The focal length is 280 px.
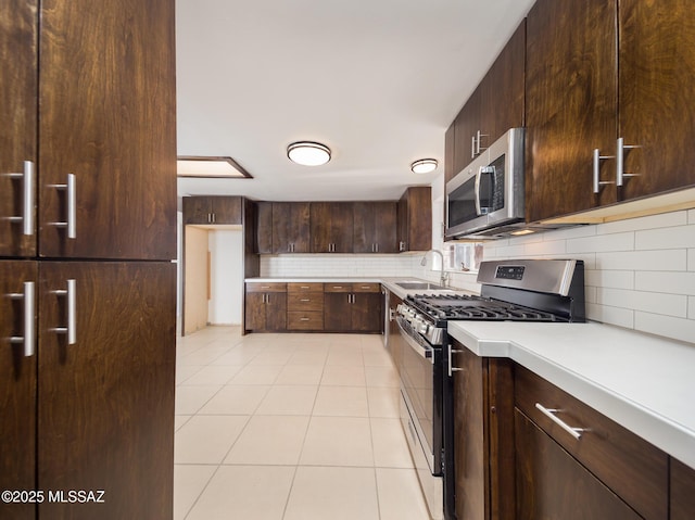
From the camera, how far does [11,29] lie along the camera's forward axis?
0.55 m

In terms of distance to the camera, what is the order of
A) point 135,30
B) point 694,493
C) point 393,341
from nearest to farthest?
point 694,493 < point 135,30 < point 393,341

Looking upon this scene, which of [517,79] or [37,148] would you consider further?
[517,79]

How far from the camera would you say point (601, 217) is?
1.10m

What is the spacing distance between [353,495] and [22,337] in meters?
1.48

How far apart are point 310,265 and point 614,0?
15.0ft

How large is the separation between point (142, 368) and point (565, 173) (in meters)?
1.56

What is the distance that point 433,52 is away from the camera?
141 cm

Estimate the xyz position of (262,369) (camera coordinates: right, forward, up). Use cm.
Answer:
(-92, 304, -118)

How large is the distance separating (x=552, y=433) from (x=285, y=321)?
413 cm

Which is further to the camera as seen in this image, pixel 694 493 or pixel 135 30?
pixel 135 30

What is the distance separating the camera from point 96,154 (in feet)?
2.35

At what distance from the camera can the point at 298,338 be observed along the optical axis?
4.32 metres

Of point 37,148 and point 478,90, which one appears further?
point 478,90

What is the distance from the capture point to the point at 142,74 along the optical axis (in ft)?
2.82

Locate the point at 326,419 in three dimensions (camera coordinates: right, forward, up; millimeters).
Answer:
(-154, 2043, -1158)

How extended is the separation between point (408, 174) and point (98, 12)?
2.95m

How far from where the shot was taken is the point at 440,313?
4.13ft

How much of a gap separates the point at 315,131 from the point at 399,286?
1819 mm

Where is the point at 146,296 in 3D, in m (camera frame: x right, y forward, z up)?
(-0.64, 0.89, -0.12)

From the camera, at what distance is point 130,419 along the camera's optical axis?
842mm

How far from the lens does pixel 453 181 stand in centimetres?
192

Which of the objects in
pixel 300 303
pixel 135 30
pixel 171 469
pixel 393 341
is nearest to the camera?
pixel 135 30
